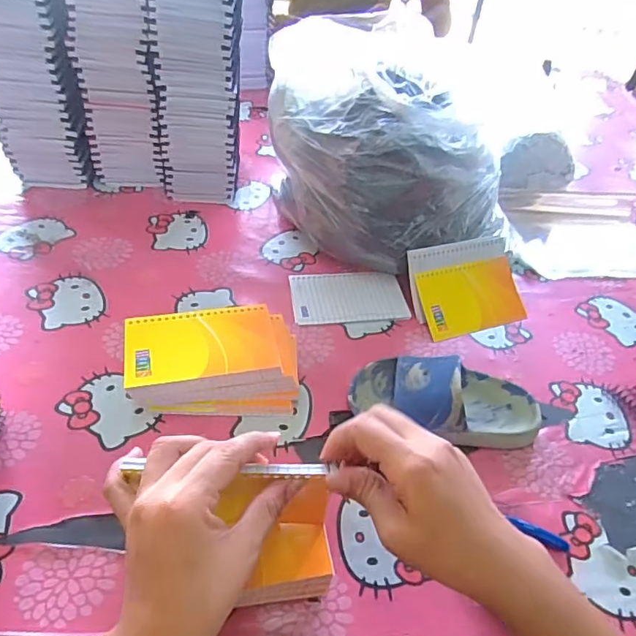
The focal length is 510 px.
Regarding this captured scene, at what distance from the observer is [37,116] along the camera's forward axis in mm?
640

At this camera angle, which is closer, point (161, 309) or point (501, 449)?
point (501, 449)

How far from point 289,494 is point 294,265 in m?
0.37

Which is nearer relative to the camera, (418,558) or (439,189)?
(418,558)

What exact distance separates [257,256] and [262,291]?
66 millimetres

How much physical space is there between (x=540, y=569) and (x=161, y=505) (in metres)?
0.20

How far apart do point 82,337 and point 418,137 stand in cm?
40.6

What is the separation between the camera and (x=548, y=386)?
53.8 centimetres

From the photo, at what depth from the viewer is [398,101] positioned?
0.53 metres

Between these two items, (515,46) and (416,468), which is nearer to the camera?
(416,468)

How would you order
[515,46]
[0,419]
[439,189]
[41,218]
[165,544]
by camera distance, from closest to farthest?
[165,544] < [0,419] < [439,189] < [41,218] < [515,46]

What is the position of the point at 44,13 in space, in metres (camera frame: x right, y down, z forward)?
(-0.300, -0.335, 0.571)

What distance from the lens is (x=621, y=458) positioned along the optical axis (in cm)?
48.2

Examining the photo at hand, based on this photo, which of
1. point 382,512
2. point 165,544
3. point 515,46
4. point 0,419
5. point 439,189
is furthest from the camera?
point 515,46

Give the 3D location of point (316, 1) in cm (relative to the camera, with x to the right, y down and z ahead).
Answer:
(-0.3, -82.6, 134.8)

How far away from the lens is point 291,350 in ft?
1.64

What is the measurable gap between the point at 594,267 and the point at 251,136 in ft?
1.98

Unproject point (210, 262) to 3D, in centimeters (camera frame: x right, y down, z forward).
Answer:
(-13.2, -6.7, 63.0)

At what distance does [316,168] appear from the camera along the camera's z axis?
1.892ft

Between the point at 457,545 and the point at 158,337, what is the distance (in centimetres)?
30.8

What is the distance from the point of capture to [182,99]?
2.058 feet

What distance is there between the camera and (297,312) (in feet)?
1.90

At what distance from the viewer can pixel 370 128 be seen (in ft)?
1.78
